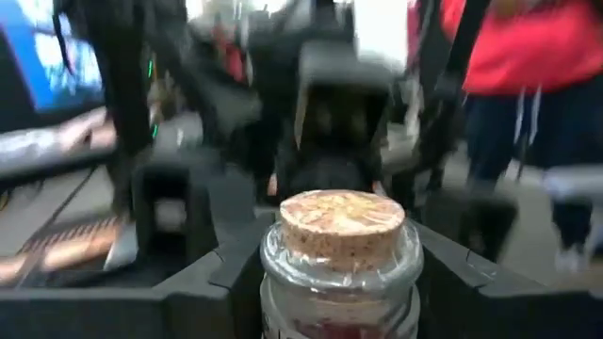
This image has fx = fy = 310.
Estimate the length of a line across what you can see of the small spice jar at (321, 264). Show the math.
Real span ≈ 3.6 cm
Opposite edges: (263, 264), (422, 264)
Apparent span = 422 − 263 = 159 px
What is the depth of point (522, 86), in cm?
102.3
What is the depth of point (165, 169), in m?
0.144
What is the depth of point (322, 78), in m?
0.143
